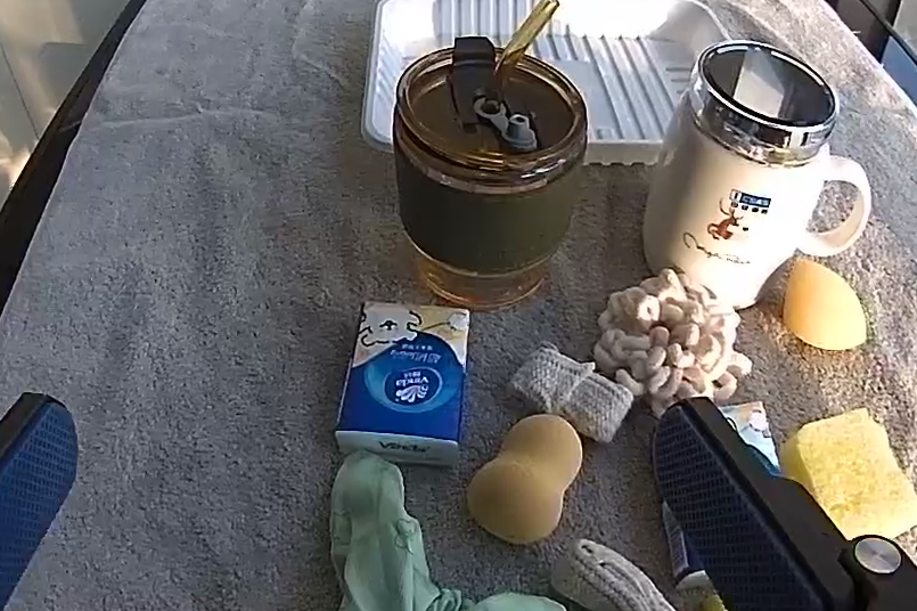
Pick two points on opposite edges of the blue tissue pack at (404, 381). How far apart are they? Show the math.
True span ≈ 5.3 cm
Edge pixels: (346, 375), (465, 389)
Span in the image = √((465 − 346)² + (389 − 375)²) = 120 px
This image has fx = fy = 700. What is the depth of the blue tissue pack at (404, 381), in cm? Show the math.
Depth = focal length × true span / span in the image = 700 × 5.3 / 120 = 30.9 cm
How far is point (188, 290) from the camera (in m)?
0.384
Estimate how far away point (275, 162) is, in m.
0.456
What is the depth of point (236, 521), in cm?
28.3
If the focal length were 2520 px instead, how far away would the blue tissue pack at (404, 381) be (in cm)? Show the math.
Depth = focal length × true span / span in the image = 2520 × 5.3 / 120 = 111.3 cm
